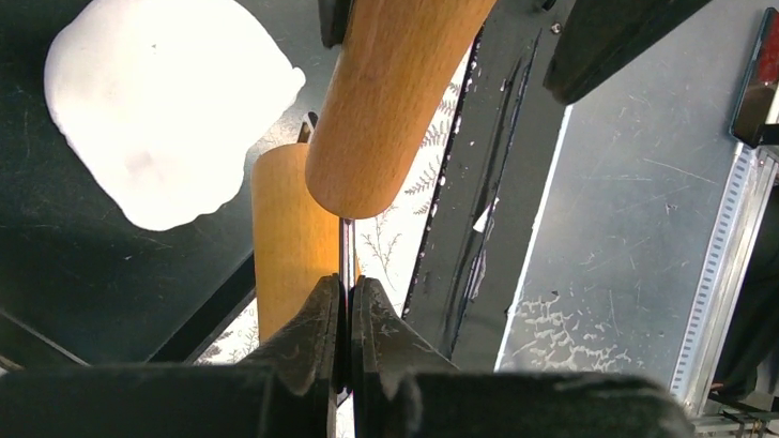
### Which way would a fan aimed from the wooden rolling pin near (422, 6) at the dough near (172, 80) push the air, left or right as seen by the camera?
Left.

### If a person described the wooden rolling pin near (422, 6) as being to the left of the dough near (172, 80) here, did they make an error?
Yes.

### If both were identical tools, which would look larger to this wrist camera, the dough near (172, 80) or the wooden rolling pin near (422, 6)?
The wooden rolling pin.

